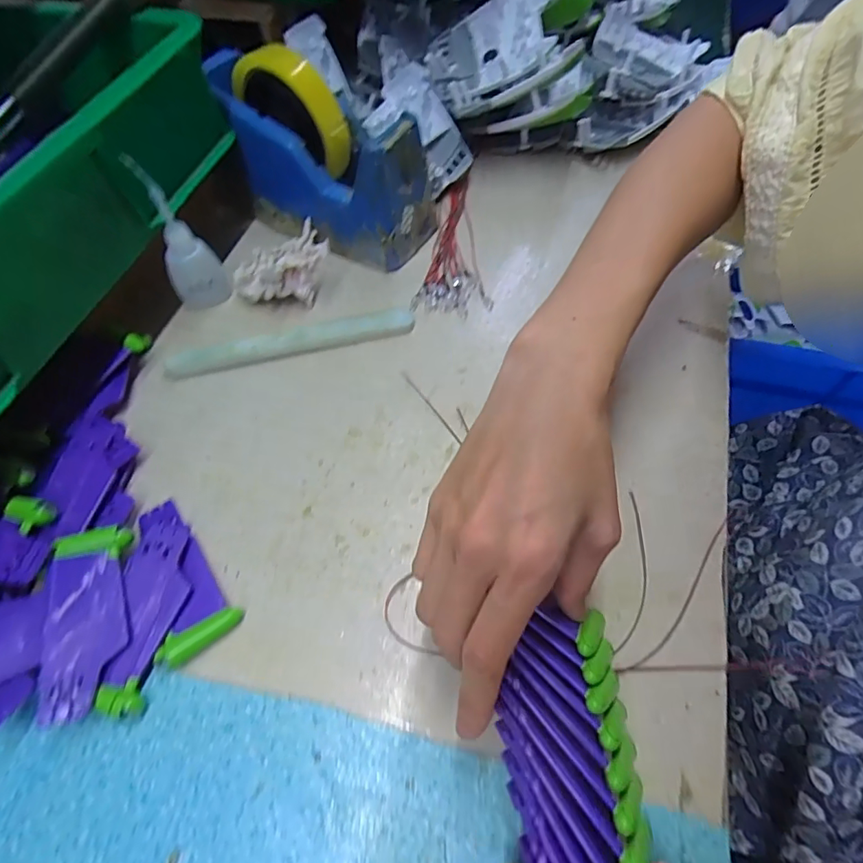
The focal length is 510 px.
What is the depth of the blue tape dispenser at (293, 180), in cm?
40.0
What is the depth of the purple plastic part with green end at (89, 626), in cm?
25.9
